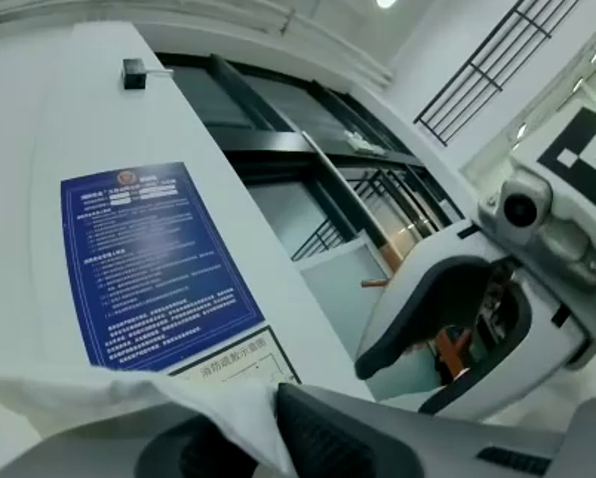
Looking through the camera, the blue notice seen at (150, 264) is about 351 mm away.
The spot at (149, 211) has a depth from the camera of 412 mm.
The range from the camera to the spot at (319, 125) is 2680 mm.
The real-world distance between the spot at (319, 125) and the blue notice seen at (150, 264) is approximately 2786 mm.
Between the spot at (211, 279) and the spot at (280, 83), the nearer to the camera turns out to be the spot at (211, 279).
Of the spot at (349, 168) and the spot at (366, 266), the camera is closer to the spot at (366, 266).
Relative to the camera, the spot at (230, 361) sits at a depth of 325 mm.
